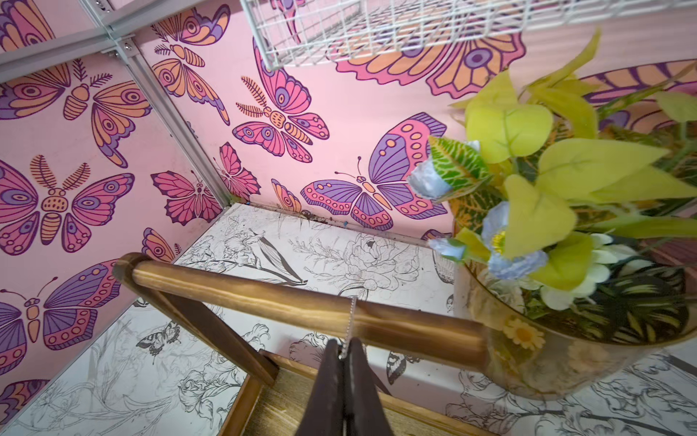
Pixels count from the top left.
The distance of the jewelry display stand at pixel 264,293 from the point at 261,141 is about 44 cm.
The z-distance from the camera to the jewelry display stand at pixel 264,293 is 13 cm.
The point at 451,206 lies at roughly 18 cm from the camera.
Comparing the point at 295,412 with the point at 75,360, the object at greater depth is the point at 75,360.
